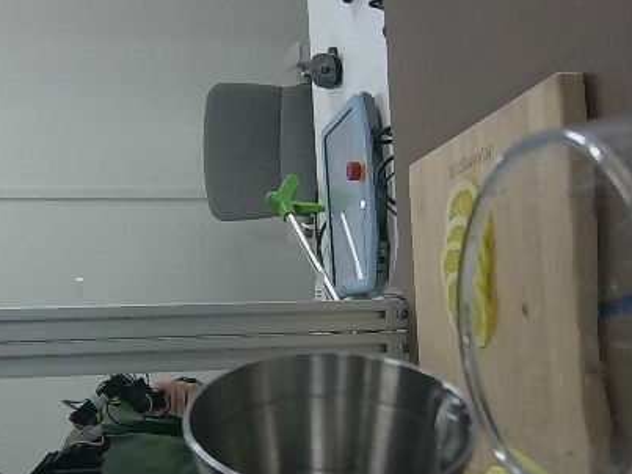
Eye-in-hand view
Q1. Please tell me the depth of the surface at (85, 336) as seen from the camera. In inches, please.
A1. 24.6 in.

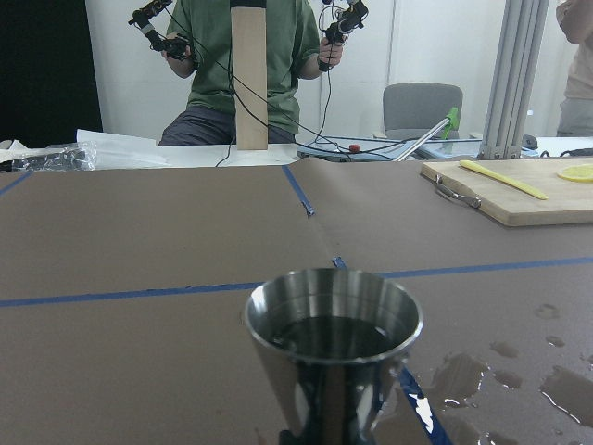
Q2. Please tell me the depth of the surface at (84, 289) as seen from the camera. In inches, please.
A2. 13.9 in.

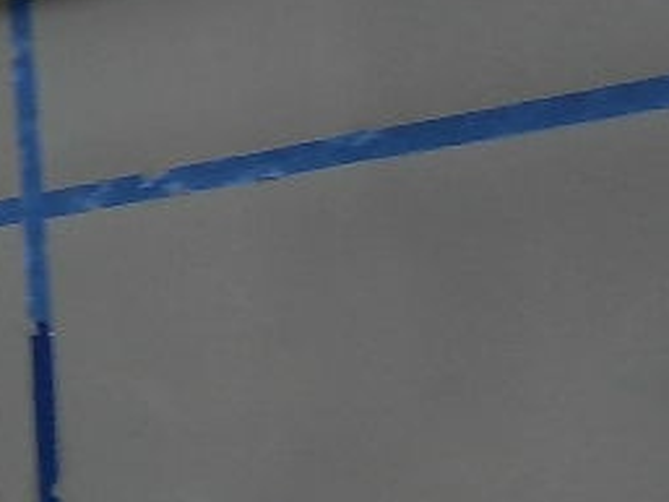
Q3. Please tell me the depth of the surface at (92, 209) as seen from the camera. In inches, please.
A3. 17.3 in.

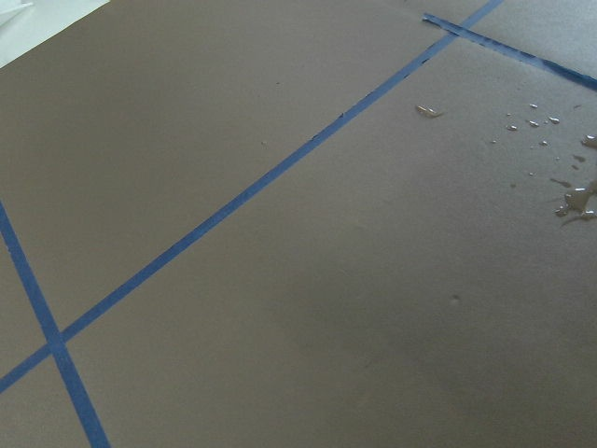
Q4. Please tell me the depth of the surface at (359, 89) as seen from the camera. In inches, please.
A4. 14.4 in.

